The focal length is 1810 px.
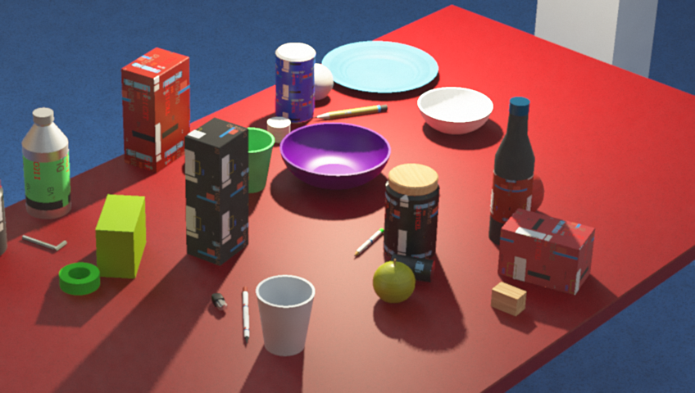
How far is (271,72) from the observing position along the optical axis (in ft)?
15.405

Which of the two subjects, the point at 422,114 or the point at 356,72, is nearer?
the point at 422,114

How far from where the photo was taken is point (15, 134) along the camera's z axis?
14.307ft

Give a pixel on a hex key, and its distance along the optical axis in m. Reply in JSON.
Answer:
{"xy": [44, 244], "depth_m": 2.683}

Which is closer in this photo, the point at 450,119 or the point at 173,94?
the point at 173,94

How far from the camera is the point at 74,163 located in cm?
424.7

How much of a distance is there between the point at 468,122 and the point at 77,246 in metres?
0.698

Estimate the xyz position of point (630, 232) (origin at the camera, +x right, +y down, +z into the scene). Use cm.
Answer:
(43.3, 5.4, 277.3)

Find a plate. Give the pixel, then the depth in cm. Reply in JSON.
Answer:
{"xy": [380, 66], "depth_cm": 324.1}

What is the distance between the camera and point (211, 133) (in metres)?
2.594

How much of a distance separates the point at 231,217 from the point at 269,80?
6.690 ft

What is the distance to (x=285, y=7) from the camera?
5052 mm

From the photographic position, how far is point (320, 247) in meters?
2.708

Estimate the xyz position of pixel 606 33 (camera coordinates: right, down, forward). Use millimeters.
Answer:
(587, -368, 4108)

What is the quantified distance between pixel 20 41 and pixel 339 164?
210.7 centimetres

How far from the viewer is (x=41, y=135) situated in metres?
2.700

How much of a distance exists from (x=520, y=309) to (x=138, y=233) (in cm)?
56.1

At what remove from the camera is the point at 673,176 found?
9.612 feet

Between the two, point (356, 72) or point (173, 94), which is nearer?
point (173, 94)
